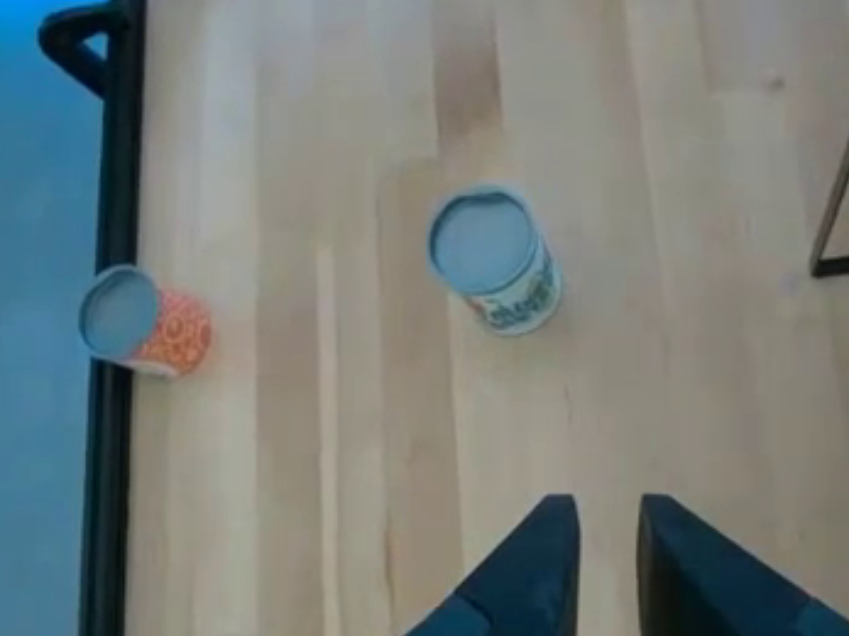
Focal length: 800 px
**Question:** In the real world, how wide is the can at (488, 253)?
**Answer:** About 5.9 cm.

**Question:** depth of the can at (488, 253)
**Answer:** About 44.7 cm.

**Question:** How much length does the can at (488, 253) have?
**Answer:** About 9.6 cm.

